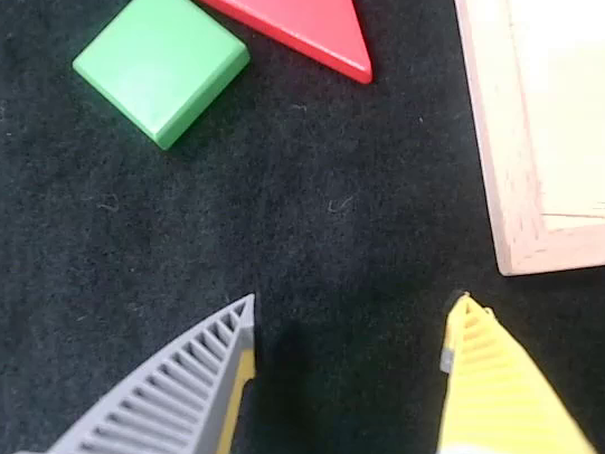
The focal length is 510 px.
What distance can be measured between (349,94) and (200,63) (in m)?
0.041

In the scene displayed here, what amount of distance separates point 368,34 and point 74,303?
111 millimetres

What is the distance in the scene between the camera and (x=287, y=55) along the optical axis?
0.141 m

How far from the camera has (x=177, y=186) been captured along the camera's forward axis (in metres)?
0.140

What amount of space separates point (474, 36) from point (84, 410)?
0.144 meters

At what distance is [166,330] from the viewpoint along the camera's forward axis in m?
0.137

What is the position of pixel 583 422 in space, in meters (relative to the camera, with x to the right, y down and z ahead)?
(0.070, 0.049, 0.130)

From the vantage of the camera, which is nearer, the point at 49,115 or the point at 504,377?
the point at 504,377

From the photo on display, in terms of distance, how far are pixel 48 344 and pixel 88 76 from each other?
0.241 ft

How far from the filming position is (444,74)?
0.141 metres

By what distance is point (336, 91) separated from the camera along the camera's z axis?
141mm

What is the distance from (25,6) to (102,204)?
6.4 centimetres

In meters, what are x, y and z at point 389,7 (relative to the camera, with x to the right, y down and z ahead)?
(0.025, -0.062, 0.146)

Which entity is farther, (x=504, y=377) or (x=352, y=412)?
(x=352, y=412)

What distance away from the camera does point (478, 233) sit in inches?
5.30

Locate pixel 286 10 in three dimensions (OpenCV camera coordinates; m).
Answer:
(-0.004, -0.057, 0.134)

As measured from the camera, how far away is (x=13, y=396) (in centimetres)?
13.8

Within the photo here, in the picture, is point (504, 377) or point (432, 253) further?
point (432, 253)

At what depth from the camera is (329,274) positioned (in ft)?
0.443

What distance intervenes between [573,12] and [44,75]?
0.482ft

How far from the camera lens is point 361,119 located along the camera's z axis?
0.140m
